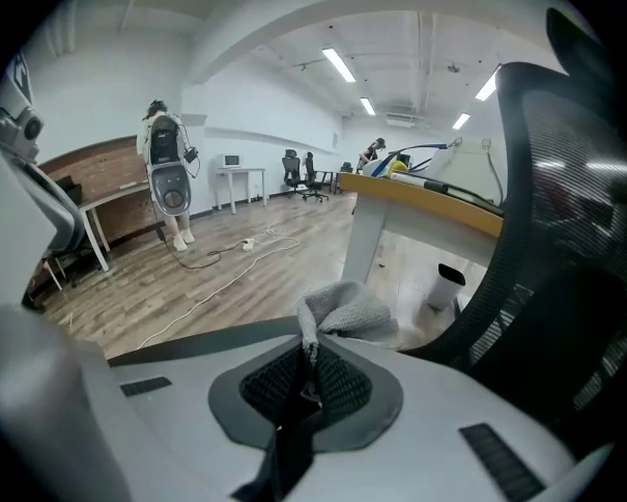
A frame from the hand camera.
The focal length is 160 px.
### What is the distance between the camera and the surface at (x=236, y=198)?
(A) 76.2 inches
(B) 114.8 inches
B

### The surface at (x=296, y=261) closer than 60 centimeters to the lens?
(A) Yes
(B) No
B

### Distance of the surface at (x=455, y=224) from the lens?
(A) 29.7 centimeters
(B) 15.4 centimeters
B

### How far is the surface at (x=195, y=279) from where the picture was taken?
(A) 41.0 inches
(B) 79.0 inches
A

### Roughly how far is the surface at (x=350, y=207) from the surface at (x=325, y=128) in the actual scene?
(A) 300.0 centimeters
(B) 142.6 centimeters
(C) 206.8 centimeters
A

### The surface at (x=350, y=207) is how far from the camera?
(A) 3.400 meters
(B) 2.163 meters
A

